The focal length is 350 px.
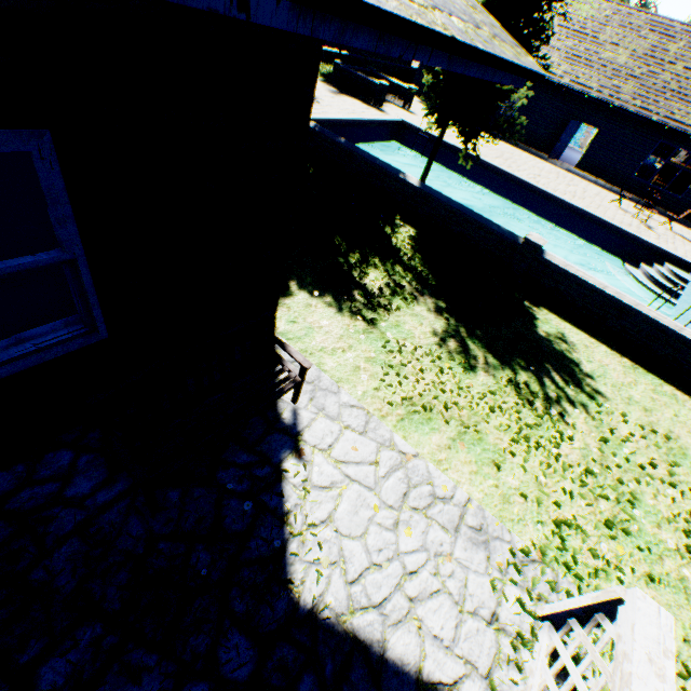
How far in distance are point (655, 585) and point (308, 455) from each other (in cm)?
407

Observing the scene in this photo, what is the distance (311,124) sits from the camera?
9805 mm

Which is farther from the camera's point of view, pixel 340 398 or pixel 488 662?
pixel 340 398

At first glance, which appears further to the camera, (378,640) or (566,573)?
(566,573)

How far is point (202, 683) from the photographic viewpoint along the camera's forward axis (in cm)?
238

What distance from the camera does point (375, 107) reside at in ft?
60.3

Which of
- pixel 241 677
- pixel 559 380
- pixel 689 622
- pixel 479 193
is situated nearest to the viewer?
pixel 241 677

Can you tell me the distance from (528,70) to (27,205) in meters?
6.85

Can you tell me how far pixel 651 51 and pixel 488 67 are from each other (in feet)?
96.5

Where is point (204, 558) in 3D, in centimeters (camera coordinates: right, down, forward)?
(-117, 177, 287)

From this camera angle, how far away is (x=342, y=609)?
2.88 m

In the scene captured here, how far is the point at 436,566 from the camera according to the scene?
131 inches

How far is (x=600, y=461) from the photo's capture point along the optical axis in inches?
191

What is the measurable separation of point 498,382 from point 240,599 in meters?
4.43

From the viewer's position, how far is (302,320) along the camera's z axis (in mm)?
5230

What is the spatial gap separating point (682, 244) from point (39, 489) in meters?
22.6

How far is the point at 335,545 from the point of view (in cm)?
320

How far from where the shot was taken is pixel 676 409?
627 cm

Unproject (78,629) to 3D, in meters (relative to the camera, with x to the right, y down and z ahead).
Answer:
(-1.86, 1.97, 2.40)

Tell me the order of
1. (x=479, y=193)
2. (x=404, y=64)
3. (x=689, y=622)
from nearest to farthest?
(x=689, y=622) < (x=479, y=193) < (x=404, y=64)

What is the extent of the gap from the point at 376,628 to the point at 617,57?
30.7 meters

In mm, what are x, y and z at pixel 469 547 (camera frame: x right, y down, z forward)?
(1260, 2063, 3521)

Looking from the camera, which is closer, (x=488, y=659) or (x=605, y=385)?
(x=488, y=659)
